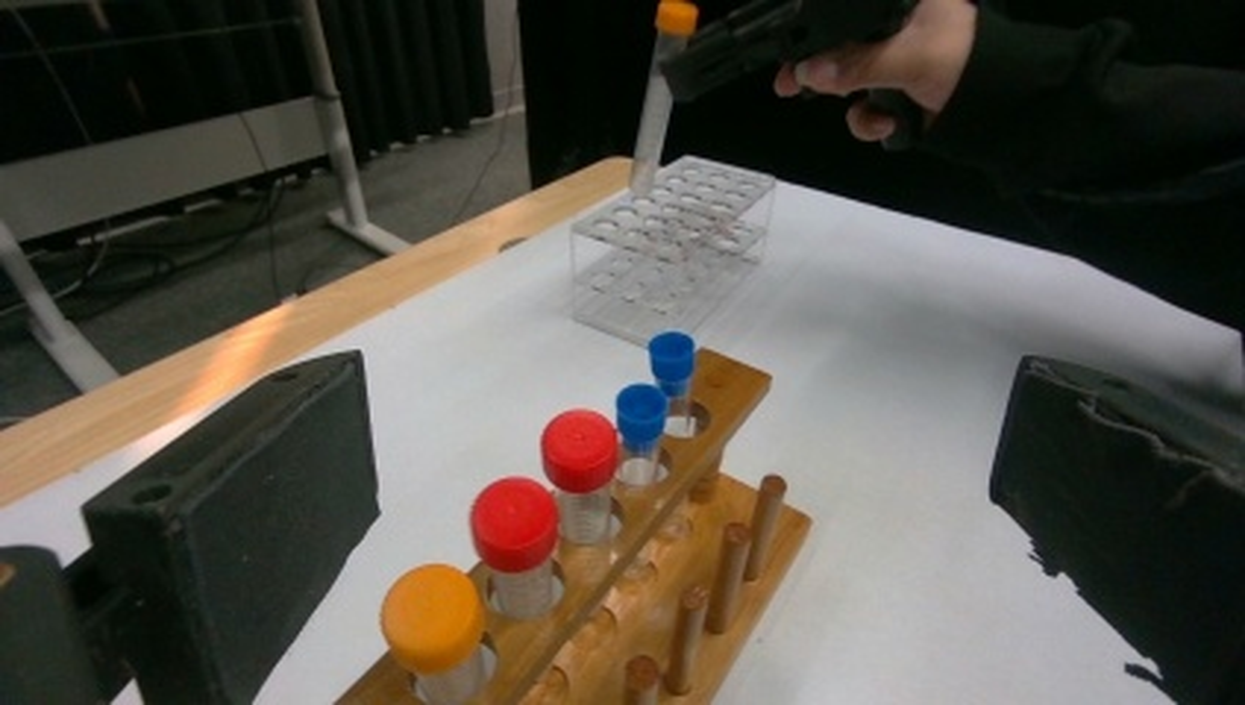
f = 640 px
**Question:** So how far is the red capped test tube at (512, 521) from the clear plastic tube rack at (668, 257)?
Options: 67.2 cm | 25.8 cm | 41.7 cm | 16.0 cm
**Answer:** 25.8 cm

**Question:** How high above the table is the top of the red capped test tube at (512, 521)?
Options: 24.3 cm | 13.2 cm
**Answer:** 13.2 cm

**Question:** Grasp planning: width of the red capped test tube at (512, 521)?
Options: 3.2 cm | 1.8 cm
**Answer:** 1.8 cm

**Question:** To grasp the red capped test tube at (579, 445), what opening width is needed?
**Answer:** 1.5 cm

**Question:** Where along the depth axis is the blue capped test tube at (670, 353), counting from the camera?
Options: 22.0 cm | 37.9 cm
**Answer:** 22.0 cm

